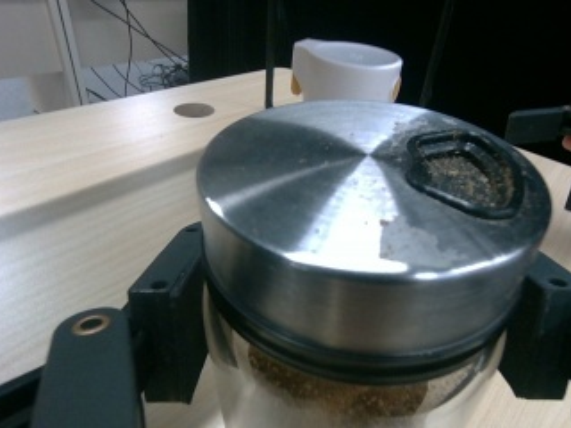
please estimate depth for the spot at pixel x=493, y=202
approx. 6.6 cm

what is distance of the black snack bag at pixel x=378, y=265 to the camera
no black snack bag in this image

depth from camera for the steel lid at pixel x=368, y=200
approx. 6.8 cm

